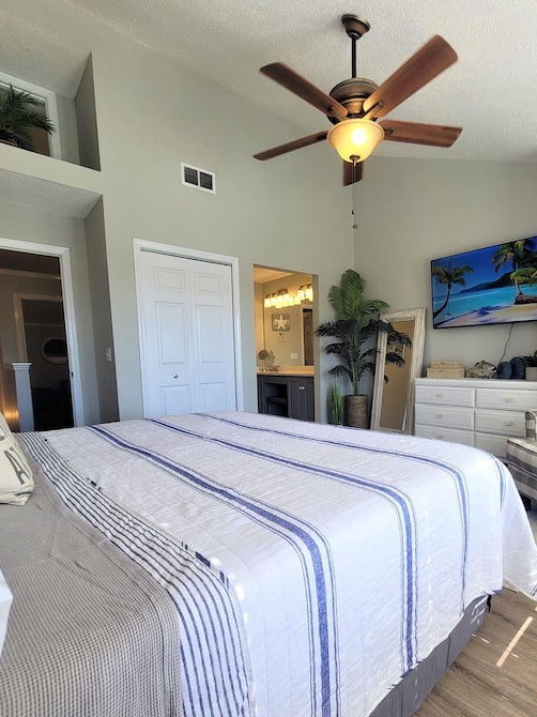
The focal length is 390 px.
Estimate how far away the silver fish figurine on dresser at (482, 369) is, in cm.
412.1
